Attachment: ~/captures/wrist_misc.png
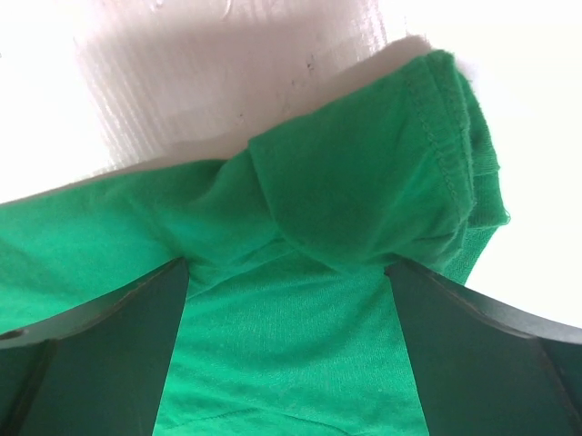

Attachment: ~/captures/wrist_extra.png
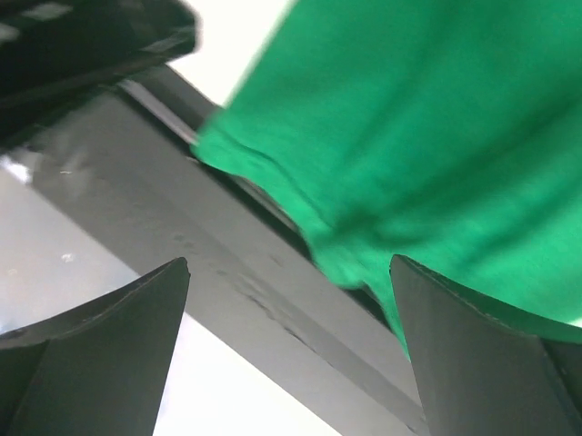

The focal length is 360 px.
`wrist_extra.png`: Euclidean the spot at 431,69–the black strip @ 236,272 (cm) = 16.5
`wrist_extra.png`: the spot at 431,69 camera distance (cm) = 13.7
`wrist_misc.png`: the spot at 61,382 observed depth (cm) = 6.7
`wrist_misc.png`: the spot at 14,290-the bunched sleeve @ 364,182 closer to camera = bunched sleeve @ 364,182
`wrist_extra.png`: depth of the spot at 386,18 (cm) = 13.3
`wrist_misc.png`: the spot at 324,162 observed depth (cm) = 12.6
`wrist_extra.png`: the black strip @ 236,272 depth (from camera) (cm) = 23.5
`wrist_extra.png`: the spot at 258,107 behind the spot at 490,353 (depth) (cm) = 8.8
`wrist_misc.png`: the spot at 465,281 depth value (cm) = 15.4
